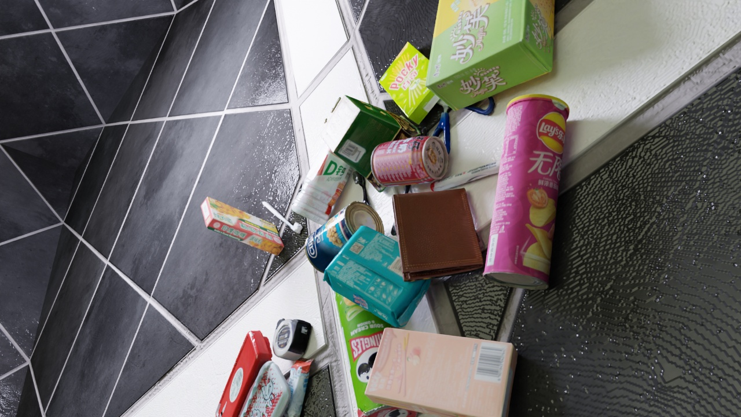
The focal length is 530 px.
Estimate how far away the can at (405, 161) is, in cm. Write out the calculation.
Opposite edges: (371, 166), (448, 157)
Actual size across the line of sight ≈ 11.1 cm
Size in the image = √((448 − 371)² + (166 − 157)²) = 78 px
Distance = focal length × actual size ÷ size in the image = 530 × 11.1 ÷ 78 = 75.4 cm
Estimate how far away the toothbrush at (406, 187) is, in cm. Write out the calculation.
Opposite edges: (420, 130), (392, 236)
Actual size across the line of sight ≈ 16.5 cm
Size in the image = √((420 − 392)² + (236 − 130)²) = 110 px
Distance = focal length × actual size ÷ size in the image = 530 × 16.5 ÷ 110 = 79.5 cm
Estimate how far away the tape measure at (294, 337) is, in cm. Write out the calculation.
Opposite edges: (295, 319), (287, 359)
Actual size across the line of sight ≈ 6.8 cm
Size in the image = √((295 − 287)² + (359 − 319)²) = 41 px
Distance = focal length × actual size ÷ size in the image = 530 × 6.8 ÷ 41 = 87.9 cm
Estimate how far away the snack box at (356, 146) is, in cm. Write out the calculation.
Opposite edges: (341, 96), (404, 138)
Actual size across the line of sight ≈ 12.0 cm
Size in the image = √((404 − 341)² + (138 − 96)²) = 76 px
Distance = focal length × actual size ÷ size in the image = 530 × 12.0 ÷ 76 = 83.7 cm
